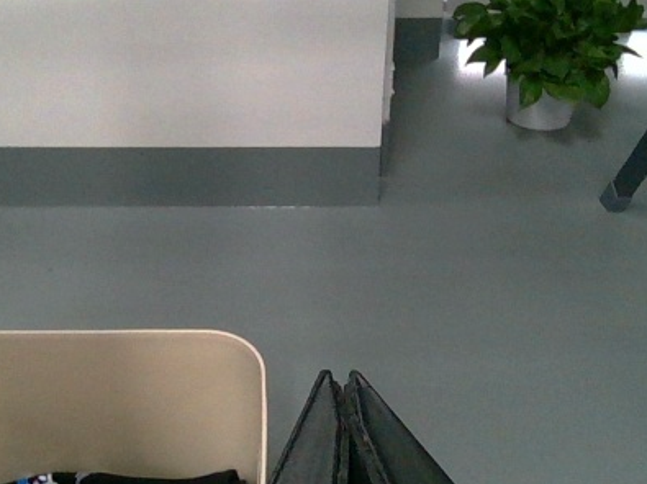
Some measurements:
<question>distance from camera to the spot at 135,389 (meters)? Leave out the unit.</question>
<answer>0.557</answer>
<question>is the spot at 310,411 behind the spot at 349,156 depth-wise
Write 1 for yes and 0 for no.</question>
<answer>0</answer>
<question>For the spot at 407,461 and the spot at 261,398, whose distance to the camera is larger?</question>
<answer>spot at 261,398</answer>
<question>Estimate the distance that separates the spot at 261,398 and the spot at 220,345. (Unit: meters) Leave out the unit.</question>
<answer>0.065</answer>
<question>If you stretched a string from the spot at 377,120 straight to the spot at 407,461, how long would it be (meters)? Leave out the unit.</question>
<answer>1.057</answer>
